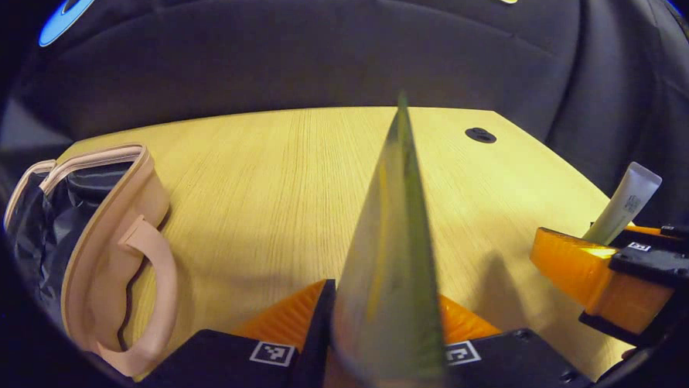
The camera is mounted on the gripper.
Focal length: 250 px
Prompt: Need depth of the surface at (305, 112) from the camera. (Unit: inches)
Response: 15.5 inches

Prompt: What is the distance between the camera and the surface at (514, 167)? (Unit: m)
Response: 0.290 meters

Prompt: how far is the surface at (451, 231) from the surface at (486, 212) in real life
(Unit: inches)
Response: 2.1 inches

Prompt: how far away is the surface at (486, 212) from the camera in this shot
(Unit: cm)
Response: 22.5 centimeters

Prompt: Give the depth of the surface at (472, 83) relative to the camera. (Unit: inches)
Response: 14.5 inches

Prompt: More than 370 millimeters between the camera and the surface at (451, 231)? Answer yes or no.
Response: no

